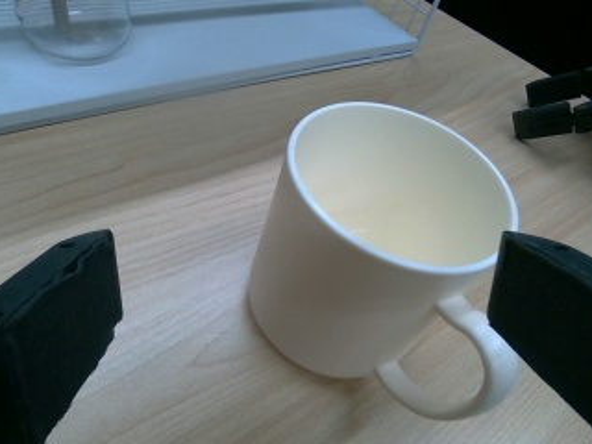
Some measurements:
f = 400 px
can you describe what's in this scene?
a plain off-white mug sits on a light wood-grain surface, with its handle toward the lower right. dark gripper fingers show at the left and right edges. behind it there's a pale flat panel with the base of something clear and rounded on it, and some black pieces at the upper right.
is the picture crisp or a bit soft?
a bit soft and grainy
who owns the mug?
can't tell from the photo
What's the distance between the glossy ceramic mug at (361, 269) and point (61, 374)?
8.1 centimetres.
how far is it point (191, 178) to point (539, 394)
21.5 centimetres.
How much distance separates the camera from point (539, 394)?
20.2 centimetres.
